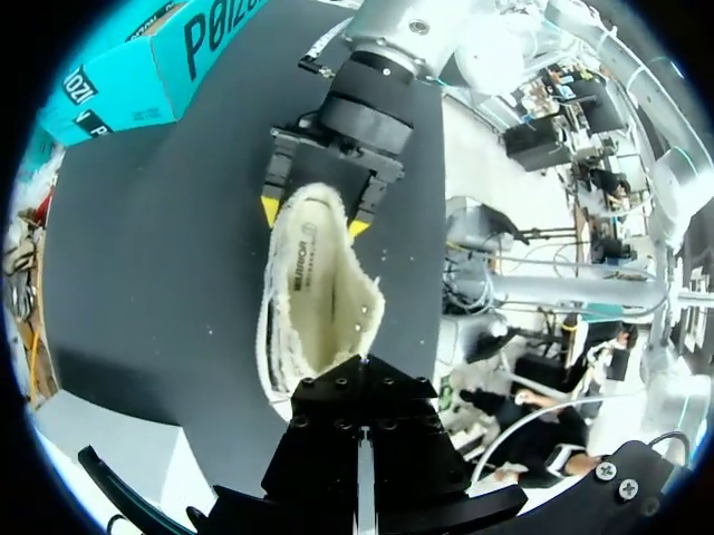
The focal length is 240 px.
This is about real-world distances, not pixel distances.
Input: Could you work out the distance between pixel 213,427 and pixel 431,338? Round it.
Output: 35 centimetres
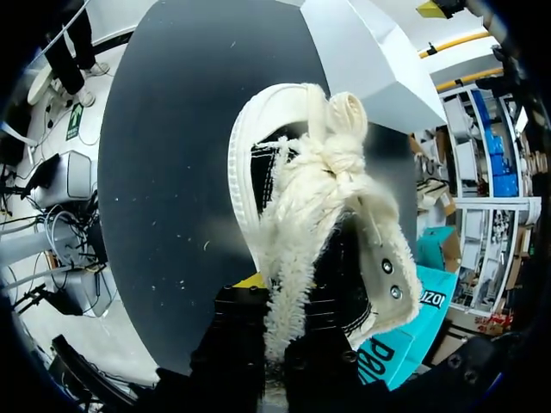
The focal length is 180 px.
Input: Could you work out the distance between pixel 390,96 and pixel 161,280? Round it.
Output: 42 centimetres
